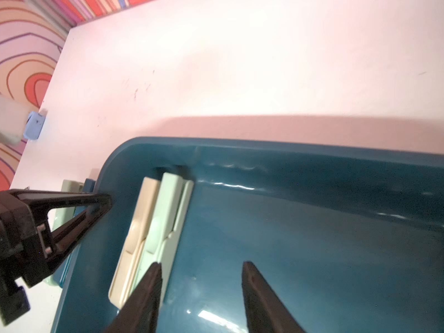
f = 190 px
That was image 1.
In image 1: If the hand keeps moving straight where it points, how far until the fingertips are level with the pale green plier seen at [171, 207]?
approx. 101 mm

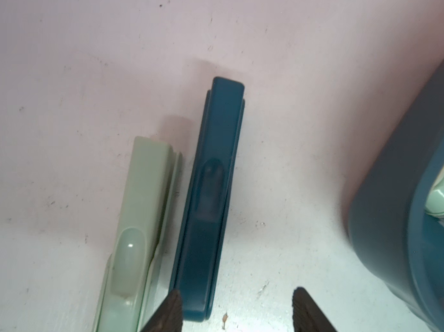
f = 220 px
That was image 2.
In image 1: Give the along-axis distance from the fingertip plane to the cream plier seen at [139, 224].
approx. 98 mm

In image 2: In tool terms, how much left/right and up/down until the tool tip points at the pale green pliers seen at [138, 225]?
left by 52 mm, up by 14 mm

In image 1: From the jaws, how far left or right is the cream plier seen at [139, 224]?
left by 72 mm

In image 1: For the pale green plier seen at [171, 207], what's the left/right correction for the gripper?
left by 35 mm

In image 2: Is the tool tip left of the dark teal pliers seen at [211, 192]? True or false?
false

